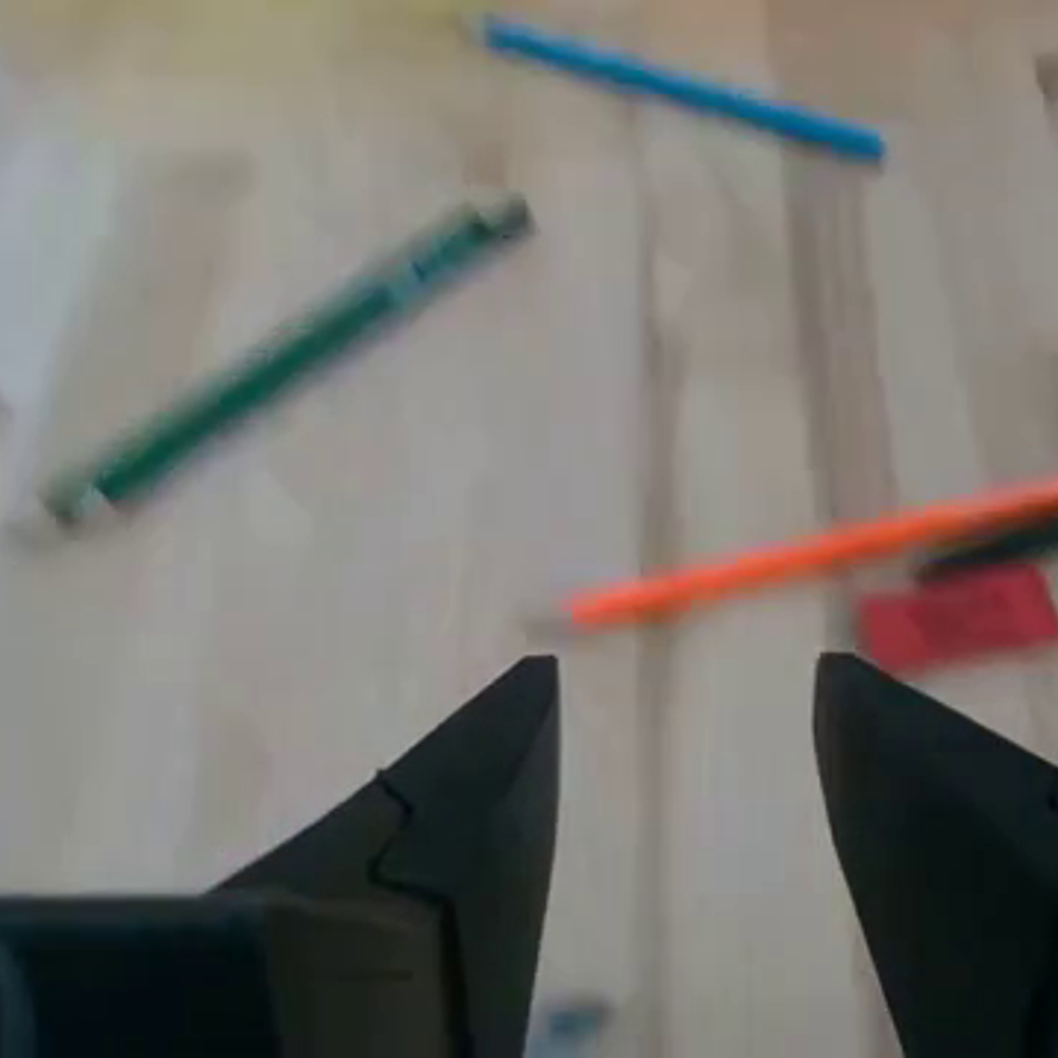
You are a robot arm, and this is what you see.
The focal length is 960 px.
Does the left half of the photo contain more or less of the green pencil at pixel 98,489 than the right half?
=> more
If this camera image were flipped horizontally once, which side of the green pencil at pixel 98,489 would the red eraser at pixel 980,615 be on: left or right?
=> left
